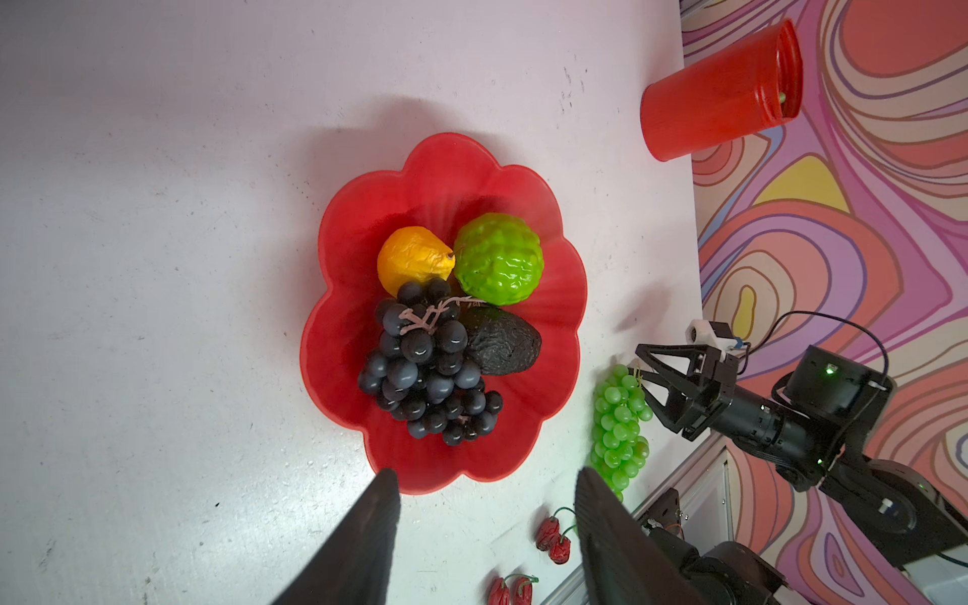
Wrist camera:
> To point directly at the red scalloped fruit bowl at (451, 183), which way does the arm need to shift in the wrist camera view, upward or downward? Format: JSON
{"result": "up"}
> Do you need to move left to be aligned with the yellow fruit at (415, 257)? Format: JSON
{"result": true}
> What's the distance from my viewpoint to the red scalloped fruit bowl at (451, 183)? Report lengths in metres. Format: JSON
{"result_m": 0.274}
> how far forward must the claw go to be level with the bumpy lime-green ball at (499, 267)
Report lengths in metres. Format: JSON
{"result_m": 0.179}
